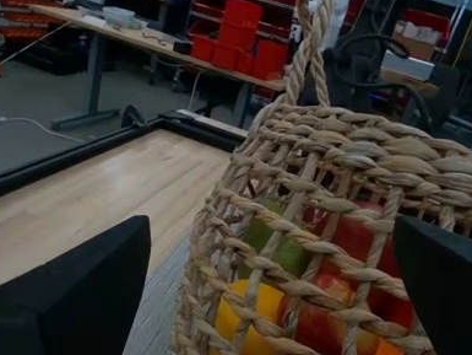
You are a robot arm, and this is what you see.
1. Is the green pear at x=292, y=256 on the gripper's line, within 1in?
no
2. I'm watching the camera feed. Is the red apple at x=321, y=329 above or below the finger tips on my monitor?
below
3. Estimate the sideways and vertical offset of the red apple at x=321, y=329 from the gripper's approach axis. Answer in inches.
right by 0.9in / down by 2.7in
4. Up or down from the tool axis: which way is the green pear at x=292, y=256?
down
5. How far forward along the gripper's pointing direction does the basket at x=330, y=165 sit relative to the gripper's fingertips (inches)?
3.5in
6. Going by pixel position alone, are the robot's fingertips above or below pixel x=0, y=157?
below
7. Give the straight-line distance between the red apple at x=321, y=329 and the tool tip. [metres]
0.084m
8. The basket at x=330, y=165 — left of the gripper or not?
no
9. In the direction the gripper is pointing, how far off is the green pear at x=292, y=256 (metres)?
0.066m
